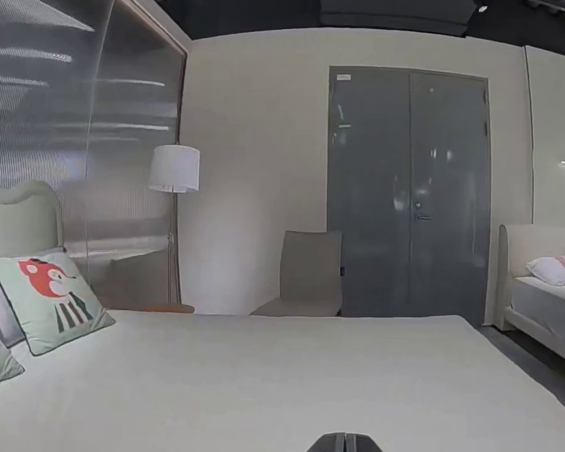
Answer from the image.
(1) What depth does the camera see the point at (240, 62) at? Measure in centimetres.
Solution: Approximately 309.1cm.
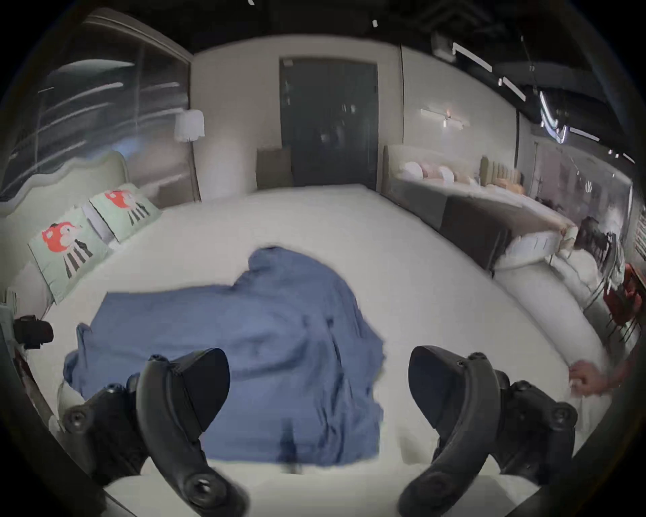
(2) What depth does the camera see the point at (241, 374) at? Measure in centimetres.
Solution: Approximately 19.5cm.
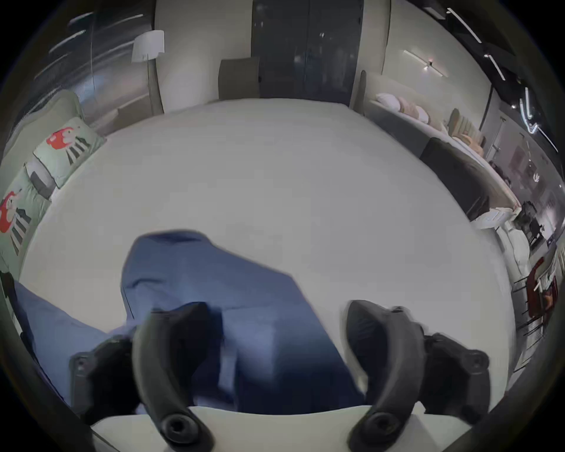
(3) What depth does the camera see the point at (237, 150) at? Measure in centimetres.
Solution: Approximately 29.5cm.
